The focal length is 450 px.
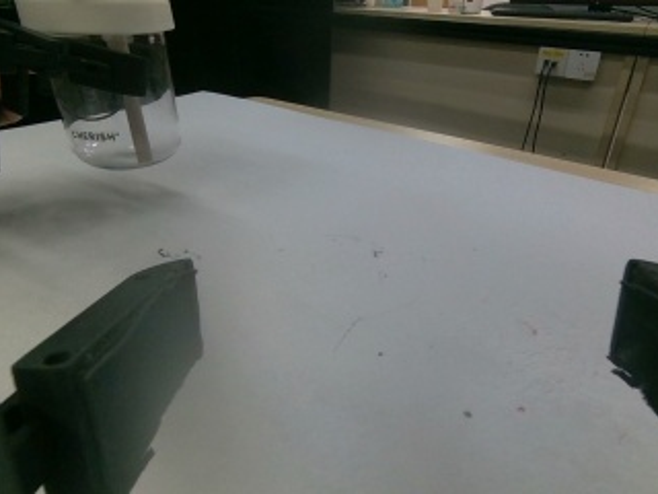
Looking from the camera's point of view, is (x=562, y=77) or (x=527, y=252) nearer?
(x=527, y=252)

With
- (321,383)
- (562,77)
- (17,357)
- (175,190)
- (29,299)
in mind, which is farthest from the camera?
(562,77)

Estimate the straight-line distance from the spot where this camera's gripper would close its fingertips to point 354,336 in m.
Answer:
0.107

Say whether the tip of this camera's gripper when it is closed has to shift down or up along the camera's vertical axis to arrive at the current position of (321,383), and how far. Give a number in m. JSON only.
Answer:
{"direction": "down", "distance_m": 0.051}

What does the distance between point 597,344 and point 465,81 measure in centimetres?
144.2

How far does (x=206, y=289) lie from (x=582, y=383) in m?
0.190

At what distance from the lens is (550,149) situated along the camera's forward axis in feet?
4.639

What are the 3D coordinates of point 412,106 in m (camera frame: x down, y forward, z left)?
(-0.516, 1.616, -0.306)

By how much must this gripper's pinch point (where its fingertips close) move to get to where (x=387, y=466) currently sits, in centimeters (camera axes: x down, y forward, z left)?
(7.0, 4.3, -0.3)

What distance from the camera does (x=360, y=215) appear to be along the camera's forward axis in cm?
32.2

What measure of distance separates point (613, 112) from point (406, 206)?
4.164 ft

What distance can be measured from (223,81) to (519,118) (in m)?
0.936

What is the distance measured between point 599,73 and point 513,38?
275mm

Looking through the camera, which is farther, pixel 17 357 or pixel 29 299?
pixel 29 299

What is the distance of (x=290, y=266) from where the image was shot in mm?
267

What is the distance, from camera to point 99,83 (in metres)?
0.265

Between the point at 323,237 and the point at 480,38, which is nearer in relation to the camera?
the point at 323,237

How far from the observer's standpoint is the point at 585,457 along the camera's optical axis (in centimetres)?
15.2

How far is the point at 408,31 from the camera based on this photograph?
1.499 m

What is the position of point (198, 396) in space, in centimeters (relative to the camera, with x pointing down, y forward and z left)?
(6.0, 18.5, 5.2)

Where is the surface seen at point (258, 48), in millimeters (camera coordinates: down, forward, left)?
(-510, 1163, 180)

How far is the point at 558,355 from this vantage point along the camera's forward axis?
0.644 feet

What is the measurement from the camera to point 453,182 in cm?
37.5

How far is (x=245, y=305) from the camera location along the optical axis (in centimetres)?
23.6

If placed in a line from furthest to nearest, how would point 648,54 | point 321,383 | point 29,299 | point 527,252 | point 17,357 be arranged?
point 648,54, point 527,252, point 29,299, point 17,357, point 321,383

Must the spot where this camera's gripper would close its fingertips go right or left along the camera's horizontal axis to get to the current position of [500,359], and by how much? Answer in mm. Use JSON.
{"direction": "right", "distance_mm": 59}

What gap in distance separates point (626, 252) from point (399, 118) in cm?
148.1
